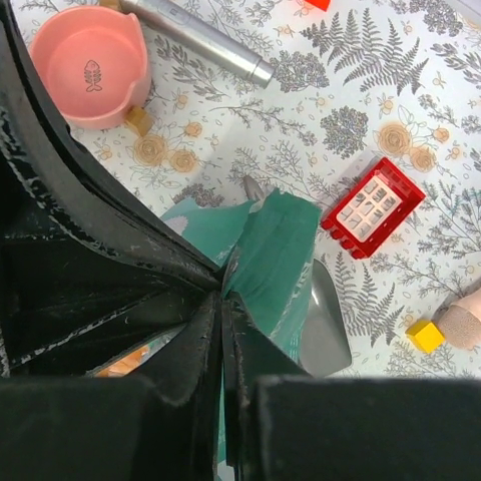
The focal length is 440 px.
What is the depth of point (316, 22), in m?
0.523
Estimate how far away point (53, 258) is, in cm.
10.8
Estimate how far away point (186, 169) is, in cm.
50.7
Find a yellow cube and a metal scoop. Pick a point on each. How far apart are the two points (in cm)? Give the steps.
Yellow cube: pixel (425, 336), depth: about 47.4 cm
Metal scoop: pixel (325, 348), depth: about 48.1 cm
Offset across the image: about 11.0 cm
Depth offset = 48.1 - 47.4 = 0.7 cm
Distance = sqrt(offset across the image^2 + depth offset^2) = sqrt(11.0^2 + 0.7^2) = 11.0 cm
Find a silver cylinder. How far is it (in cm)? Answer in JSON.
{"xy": [227, 59], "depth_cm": 49.3}
